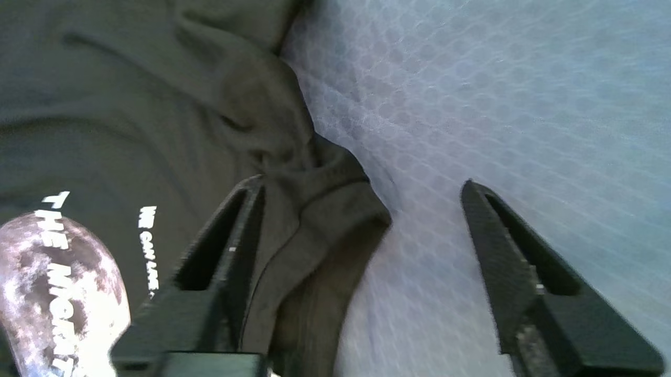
which is deeper point 400,301 or point 505,42
point 400,301
which is deeper point 283,70 or point 118,140
point 118,140
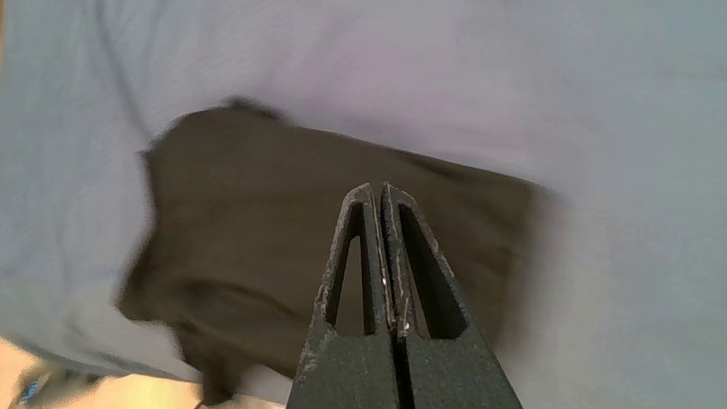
which is deeper point 99,196 or point 492,101
point 99,196
which is deeper point 117,73 or point 590,215
point 117,73
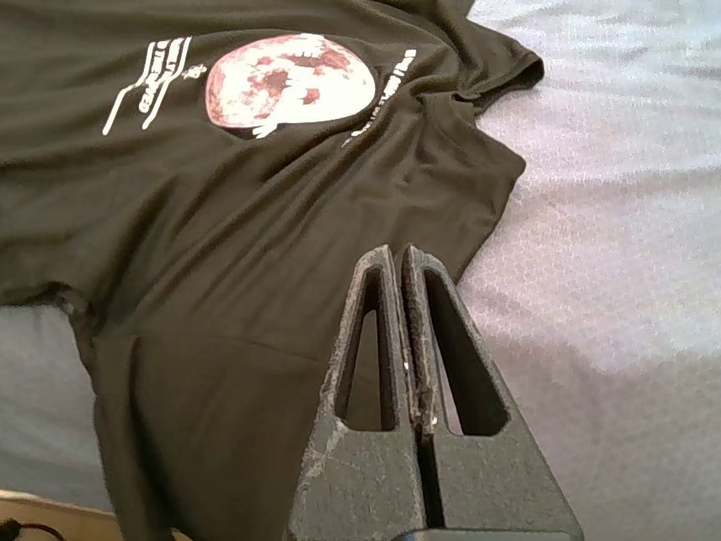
which is deeper point 435,78 or point 228,219
point 435,78
which is deeper point 444,32 or point 465,211
point 444,32
